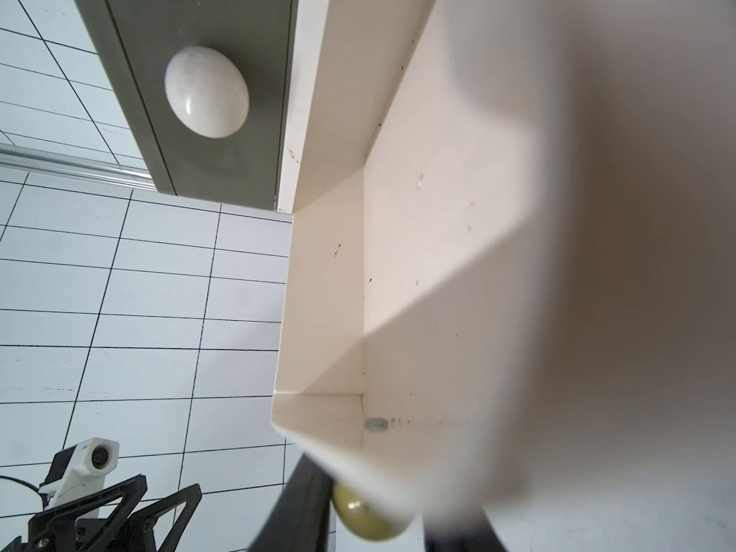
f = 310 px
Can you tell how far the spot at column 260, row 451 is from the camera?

0.568 m

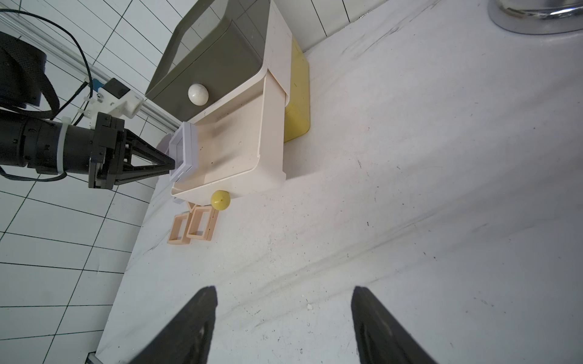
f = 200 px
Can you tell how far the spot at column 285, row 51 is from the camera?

0.365 m

